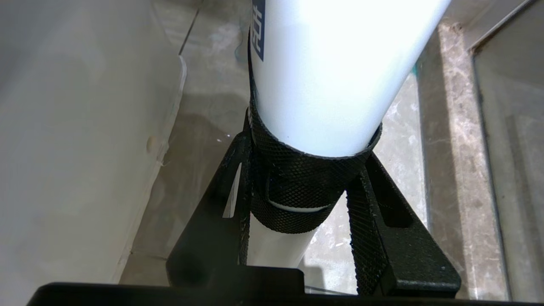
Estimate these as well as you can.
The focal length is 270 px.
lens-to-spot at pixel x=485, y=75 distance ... 351 mm
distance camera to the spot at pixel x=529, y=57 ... 307 mm
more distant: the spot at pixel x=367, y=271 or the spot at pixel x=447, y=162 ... the spot at pixel x=447, y=162
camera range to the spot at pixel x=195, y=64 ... 344 mm
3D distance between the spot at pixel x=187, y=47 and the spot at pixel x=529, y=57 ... 403 mm
